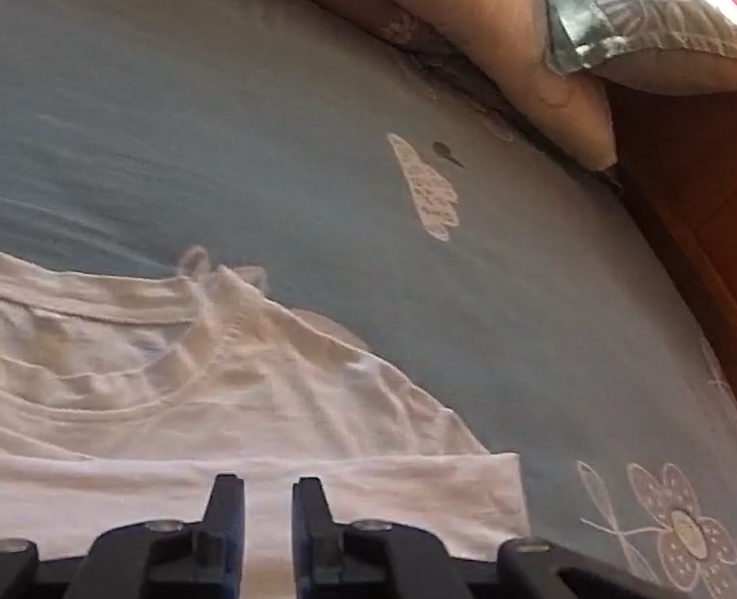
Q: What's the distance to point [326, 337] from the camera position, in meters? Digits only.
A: 0.371
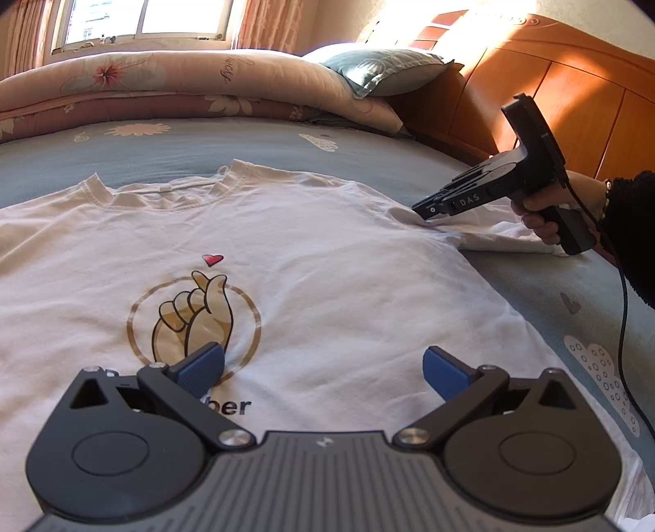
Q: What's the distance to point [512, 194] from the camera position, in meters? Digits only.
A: 0.266
